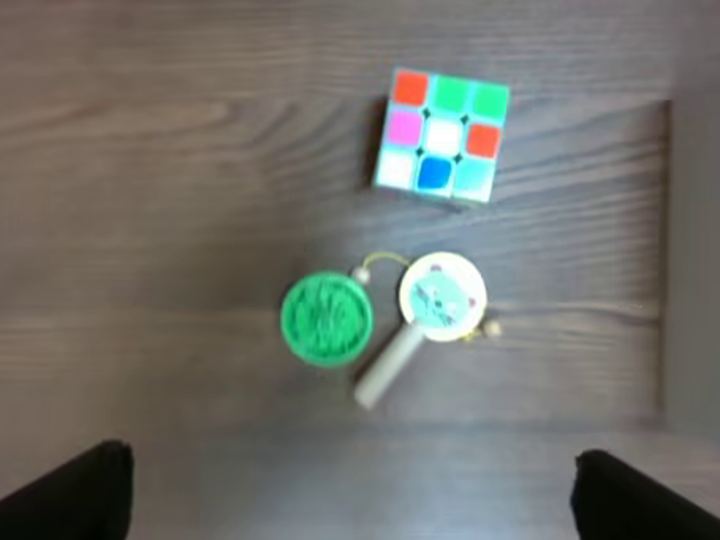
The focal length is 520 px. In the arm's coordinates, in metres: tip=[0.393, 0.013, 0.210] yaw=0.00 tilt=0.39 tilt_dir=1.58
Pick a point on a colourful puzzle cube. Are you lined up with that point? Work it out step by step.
Colourful puzzle cube: at (447, 110)
Going straight down, the gripper lands at: (356, 321)
Offset right in the image ~ 0.042 m
Offset up in the image ~ 0.106 m
Image right, in the arm's axes = (cos(yaw), sin(yaw)) = (cos(0.00), sin(0.00)) = (1.000, 0.000)
Image up, in the arm's axes = (-sin(yaw), cos(yaw)) = (0.000, 1.000)
Move = offset right * image right + offset up * image up = 0.042 * (1.000, 0.000) + 0.106 * (0.000, 1.000) = (0.042, 0.106) m
Goal = tip + move = (0.393, 0.013) + (0.042, 0.106) = (0.435, 0.119) m
Length of the move = sqrt(0.042**2 + 0.106**2) = 0.114 m
Lined up (within 0.02 m)? 0.114 >= 0.02, so no
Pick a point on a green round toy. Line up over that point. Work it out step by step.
Green round toy: at (328, 308)
Going straight down, the gripper lands at: (356, 321)
Offset right in the image ~ -0.015 m
Offset up in the image ~ 0.008 m
Image right, in the arm's axes = (cos(yaw), sin(yaw)) = (cos(0.00), sin(0.00)) = (1.000, 0.000)
Image up, in the arm's axes = (-sin(yaw), cos(yaw)) = (0.000, 1.000)
Move = offset right * image right + offset up * image up = -0.015 * (1.000, 0.000) + 0.008 * (0.000, 1.000) = (-0.015, 0.008) m
Goal = tip + move = (0.393, 0.013) + (-0.015, 0.008) = (0.378, 0.021) m
Length of the move = sqrt((-0.015)**2 + 0.008**2) = 0.017 m
Already lined up (within 0.02 m)? 0.017 < 0.02, so yes
